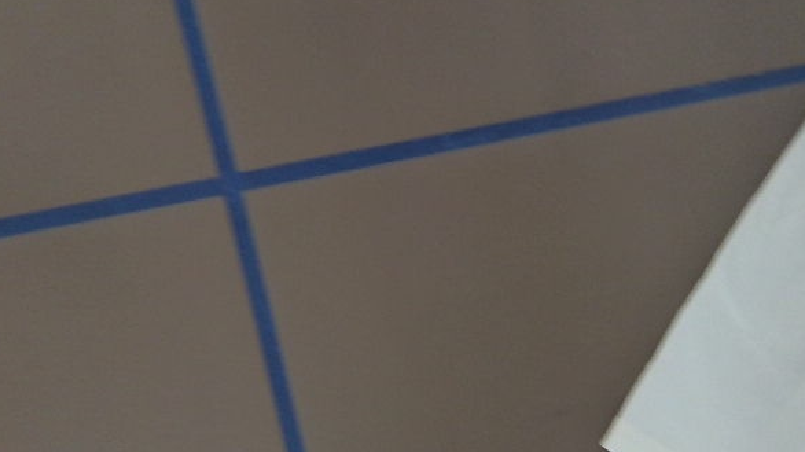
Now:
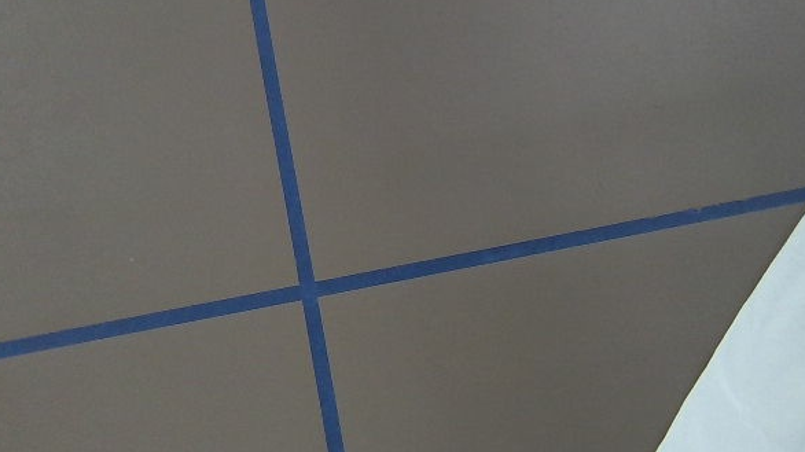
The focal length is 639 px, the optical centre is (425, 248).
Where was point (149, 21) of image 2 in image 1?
out of view
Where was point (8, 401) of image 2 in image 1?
[3, 310]
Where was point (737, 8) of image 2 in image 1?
out of view
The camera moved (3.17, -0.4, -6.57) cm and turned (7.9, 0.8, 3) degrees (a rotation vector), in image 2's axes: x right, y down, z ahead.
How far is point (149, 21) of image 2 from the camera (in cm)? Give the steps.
Same point in image 1: out of view, so can't triangulate
Estimated depth ≈ 43.3 cm
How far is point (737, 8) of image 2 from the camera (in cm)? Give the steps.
Same point in image 1: out of view, so can't triangulate
Estimated depth ≈ 45.8 cm
